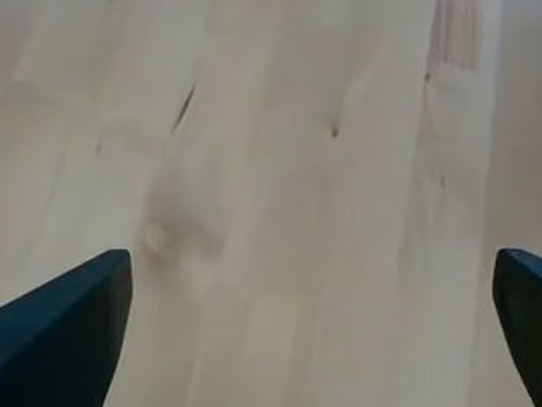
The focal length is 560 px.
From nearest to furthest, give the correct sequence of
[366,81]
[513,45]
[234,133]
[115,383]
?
1. [115,383]
2. [234,133]
3. [366,81]
4. [513,45]

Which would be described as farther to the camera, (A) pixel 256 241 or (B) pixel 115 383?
(A) pixel 256 241

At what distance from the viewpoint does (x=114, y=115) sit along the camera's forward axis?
0.307 metres

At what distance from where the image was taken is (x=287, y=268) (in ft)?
0.981

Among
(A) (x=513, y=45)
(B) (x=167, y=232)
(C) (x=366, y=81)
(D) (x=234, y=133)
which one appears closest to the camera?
(B) (x=167, y=232)

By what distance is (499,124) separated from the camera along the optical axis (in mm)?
349

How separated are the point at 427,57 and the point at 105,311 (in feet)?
1.025

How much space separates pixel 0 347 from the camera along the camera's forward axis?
67mm

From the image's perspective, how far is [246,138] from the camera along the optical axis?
1.038ft

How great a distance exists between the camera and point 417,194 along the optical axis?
325 mm

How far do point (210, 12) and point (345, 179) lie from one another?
5.21 inches

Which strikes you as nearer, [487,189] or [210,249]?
[210,249]

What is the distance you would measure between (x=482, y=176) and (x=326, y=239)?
0.107 metres

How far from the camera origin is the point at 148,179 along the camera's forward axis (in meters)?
0.300

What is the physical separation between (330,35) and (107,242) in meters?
0.186

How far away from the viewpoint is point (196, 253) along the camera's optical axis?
29.3 centimetres

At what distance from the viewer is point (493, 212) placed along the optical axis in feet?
1.084

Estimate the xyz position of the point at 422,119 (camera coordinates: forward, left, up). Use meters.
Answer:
(0.340, -0.093, 0.052)

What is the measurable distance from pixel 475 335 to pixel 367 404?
7.2cm

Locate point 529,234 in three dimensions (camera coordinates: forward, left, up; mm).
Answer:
(331, -151, -18)

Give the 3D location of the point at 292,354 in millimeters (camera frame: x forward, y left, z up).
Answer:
(287, -11, -77)

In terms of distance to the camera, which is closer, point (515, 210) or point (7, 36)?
point (7, 36)

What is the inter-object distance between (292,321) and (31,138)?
170mm
